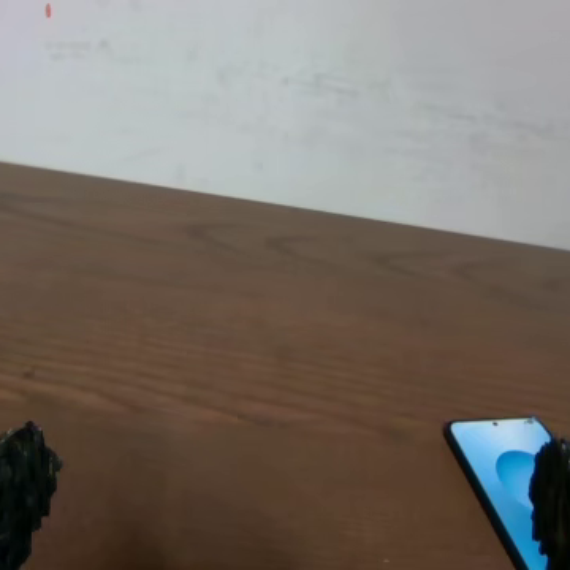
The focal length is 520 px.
The lateral correction needed for the phone at (494, 444) is to the right.
Looking through the camera, the phone at (494, 444) is about 34cm away.
